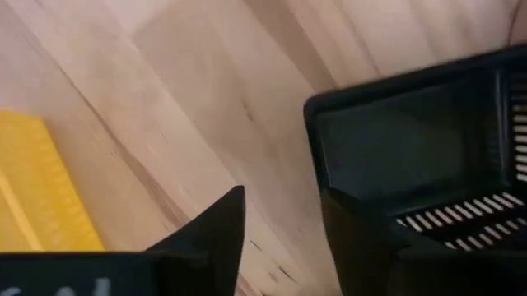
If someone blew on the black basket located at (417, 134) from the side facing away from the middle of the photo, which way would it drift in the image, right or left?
left

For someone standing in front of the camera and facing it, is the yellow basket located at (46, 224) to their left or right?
right

